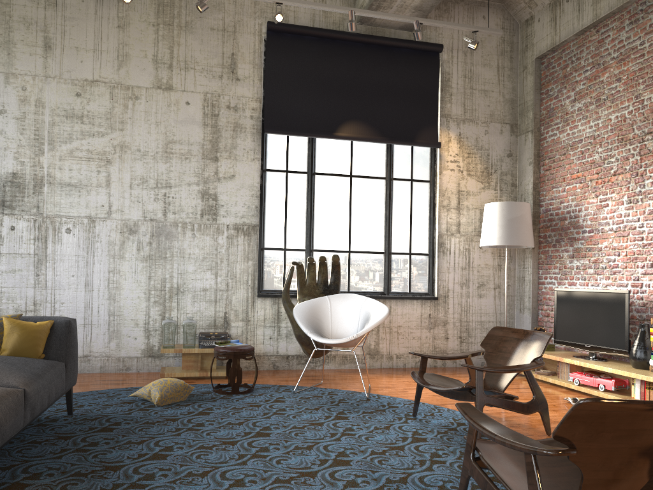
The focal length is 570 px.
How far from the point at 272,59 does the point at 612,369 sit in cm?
542

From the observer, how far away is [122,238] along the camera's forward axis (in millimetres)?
6888

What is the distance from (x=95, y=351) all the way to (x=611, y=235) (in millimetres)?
6230

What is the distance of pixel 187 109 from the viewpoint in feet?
23.3

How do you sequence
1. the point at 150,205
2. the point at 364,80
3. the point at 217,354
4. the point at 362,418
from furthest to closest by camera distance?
the point at 364,80, the point at 150,205, the point at 217,354, the point at 362,418

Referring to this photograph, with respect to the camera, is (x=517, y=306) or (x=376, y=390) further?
(x=517, y=306)

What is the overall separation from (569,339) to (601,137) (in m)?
2.44

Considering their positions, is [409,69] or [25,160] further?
[409,69]

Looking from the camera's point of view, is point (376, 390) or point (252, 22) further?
point (252, 22)

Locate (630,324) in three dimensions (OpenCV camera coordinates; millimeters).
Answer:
(3353, 673, 6224)

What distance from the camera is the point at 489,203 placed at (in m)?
7.43

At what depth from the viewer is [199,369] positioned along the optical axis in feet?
21.8

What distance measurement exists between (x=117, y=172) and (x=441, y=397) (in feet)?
15.1

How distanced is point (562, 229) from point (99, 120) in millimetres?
6007

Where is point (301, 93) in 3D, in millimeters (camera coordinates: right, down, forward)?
(-324, -2242, 7469)

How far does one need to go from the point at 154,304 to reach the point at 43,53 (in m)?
3.25

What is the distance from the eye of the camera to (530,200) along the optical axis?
312 inches

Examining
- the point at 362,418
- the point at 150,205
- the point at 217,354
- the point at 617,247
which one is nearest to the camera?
the point at 362,418

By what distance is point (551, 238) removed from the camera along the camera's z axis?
7631 mm

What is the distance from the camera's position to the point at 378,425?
4.60 meters

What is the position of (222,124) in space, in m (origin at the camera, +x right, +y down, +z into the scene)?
(-1.33, -1.77, 7.21)

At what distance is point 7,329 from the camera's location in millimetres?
4177

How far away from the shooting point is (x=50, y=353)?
4340 millimetres
